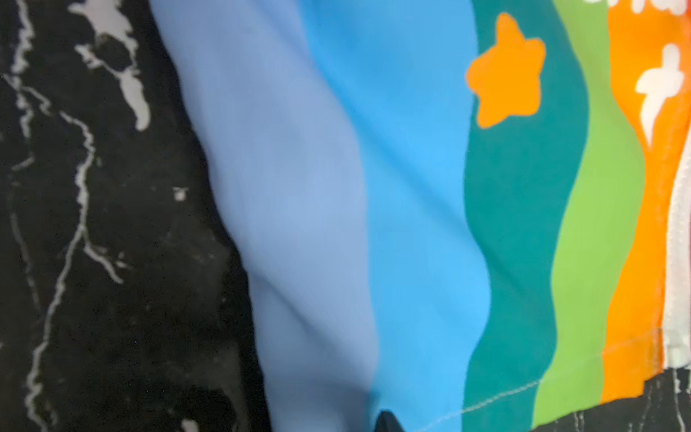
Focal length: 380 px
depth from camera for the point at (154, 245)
0.081 m
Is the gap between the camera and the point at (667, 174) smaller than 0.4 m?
Yes
